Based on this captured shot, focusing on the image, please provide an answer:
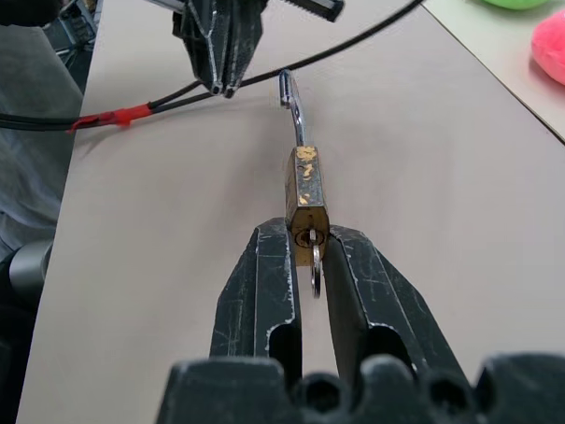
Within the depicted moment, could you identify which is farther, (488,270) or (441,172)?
(441,172)

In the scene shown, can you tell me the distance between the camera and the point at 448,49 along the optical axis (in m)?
0.381

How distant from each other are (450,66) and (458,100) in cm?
5.5

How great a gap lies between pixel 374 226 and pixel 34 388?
0.228 meters

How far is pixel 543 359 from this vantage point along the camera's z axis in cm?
5.0

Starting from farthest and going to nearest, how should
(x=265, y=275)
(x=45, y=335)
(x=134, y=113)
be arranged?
(x=134, y=113), (x=45, y=335), (x=265, y=275)

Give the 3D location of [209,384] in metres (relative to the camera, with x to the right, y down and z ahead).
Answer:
(-0.010, 0.023, 0.048)

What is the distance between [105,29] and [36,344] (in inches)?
16.46

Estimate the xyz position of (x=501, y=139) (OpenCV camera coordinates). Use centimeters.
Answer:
(17.5, -5.8, 29.5)

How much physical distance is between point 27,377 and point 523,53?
488 mm

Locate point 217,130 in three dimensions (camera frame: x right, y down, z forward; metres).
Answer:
(-0.058, -0.073, 0.327)

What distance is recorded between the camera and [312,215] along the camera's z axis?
94 millimetres

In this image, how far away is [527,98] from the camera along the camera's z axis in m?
0.323

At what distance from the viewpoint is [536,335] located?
0.200 meters

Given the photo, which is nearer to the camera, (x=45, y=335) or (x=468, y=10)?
(x=45, y=335)

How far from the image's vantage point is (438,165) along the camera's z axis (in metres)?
0.281

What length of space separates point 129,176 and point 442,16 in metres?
0.388

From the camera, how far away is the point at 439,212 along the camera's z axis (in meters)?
0.255

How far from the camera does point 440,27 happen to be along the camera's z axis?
1.351 ft

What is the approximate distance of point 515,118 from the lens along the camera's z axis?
31.0 cm

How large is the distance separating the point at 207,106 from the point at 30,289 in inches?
9.66

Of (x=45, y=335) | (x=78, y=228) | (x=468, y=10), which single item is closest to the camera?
(x=45, y=335)
